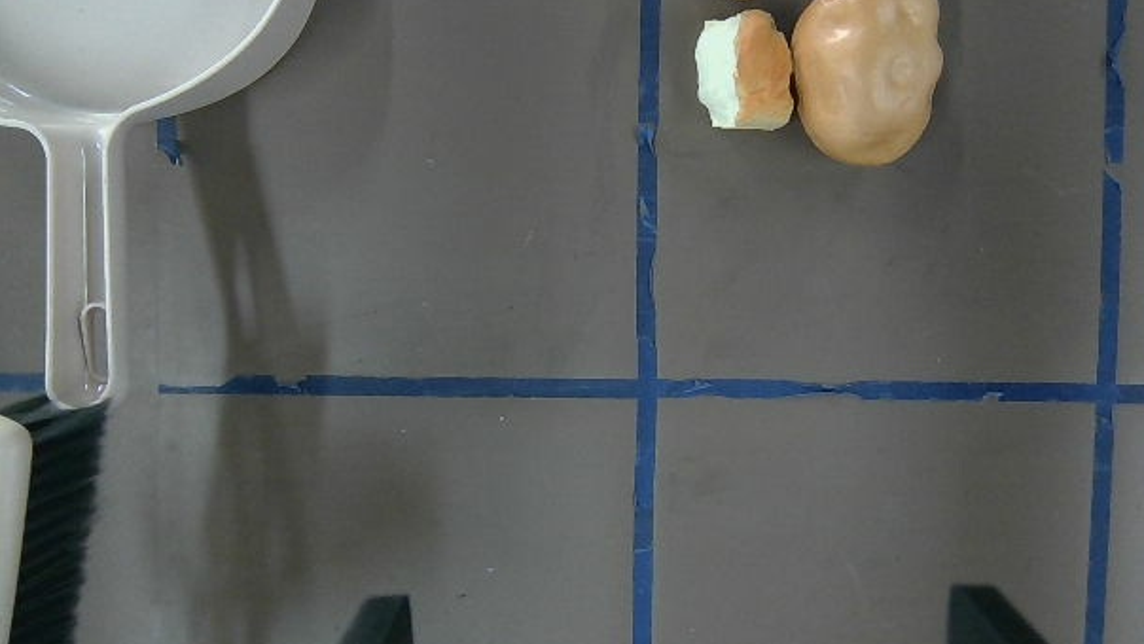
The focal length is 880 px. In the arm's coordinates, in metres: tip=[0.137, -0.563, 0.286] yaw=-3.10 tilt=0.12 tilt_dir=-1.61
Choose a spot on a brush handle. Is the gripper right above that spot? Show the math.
Brush handle: at (12, 436)
Going straight down, the gripper lands at: (628, 411)
Error right in the picture ≈ -0.239 m
Error up in the picture ≈ 0.009 m (measured parallel to the ground, though from here the point appears below the landing spot)
Picture right, in the arm's axes = (cos(yaw), sin(yaw)) = (cos(-3.10), sin(-3.10)) = (-0.999, -0.042)
Picture up, in the arm's axes = (-sin(yaw), cos(yaw)) = (0.042, -0.999)
Move = error right × picture right + error up × picture up = -0.239 × (-0.999, -0.042) + 0.009 × (0.042, -0.999) = (0.239, 0.001) m
Goal = tip + move = (0.137, -0.563) + (0.239, 0.001) = (0.376, -0.562) m
Length of the move = √(0.239² + 0.001²) = 0.239 m
Lined up (within 0.02 m)? 0.239 ≥ 0.02, so no
